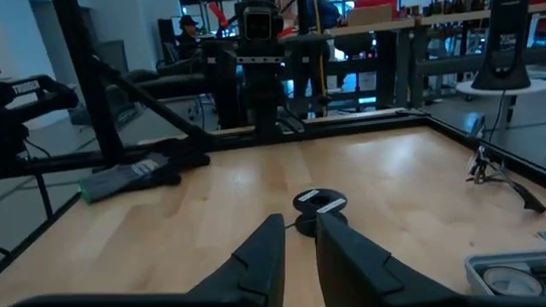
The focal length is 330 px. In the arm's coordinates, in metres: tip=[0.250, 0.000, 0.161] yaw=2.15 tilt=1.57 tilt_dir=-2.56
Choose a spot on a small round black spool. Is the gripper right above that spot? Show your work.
Small round black spool: at (313, 199)
Where the gripper would land: below the image
Error right in the image: about 0.030 m
Error up in the image: about 0.287 m
Image right, in the arm's axes = (cos(yaw), sin(yaw)) = (cos(2.15), sin(2.15)) = (-0.547, 0.837)
Image up, in the arm's axes = (-sin(yaw), cos(yaw)) = (-0.837, -0.547)
Move = error right * image right + error up * image up = 0.030 * (-0.547, 0.837) + 0.287 * (-0.837, -0.547) = (-0.257, -0.132) m
Goal = tip + move = (0.250, 0.000) + (-0.257, -0.132) = (-0.007, -0.132) m
Length of the move = sqrt((-0.257)^2 + (-0.132)^2) = 0.289 m
Lined up (within 0.02 m)? 0.289 >= 0.02, so no
